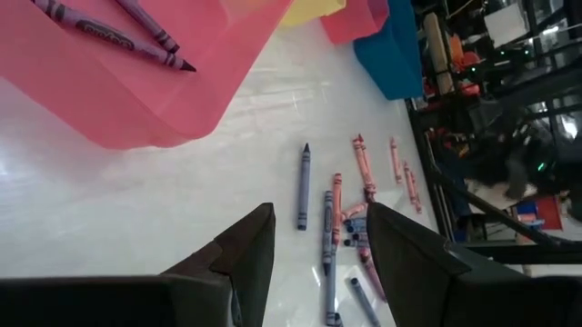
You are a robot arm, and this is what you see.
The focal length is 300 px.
To face the purple crayon at (61, 14) head-on, the arm should shift in its camera frame up.
The hand-frame displacement from the fingertips to the dark blue crayon at (326, 259) is 2.3 centimetres right, 14.3 centimetres down and 16.2 centimetres forward.
The purple crayon at (61, 14) sits 14.3 centimetres from the camera.
In the pointing direction, the distance still to close between the jaws and the pink tray at (136, 104) is 1.4 centimetres.
Getting the TCP in line with the pink tray at (136, 104) takes 6.9 centimetres left and 4.0 centimetres up.
The side-to-side move that centers the gripper on the purple crayon at (61, 14) is 12.5 centimetres left.
